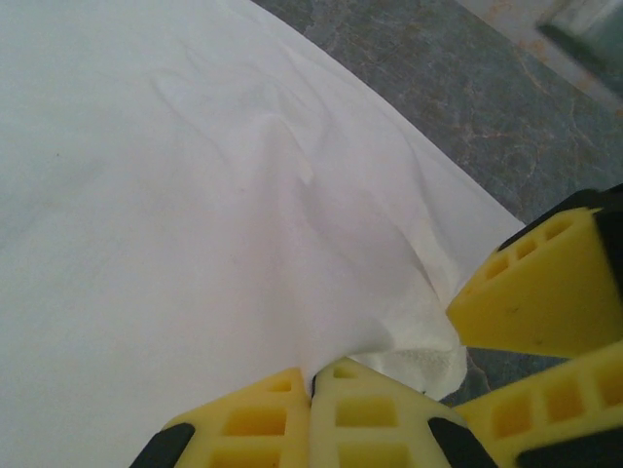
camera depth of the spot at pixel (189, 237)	17.7 centimeters
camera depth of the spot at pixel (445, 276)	21.3 centimeters
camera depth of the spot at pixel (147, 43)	23.6 centimeters
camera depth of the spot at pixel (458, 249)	22.8 centimeters
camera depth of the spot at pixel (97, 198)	17.3 centimeters
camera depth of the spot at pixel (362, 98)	27.8 centimeters
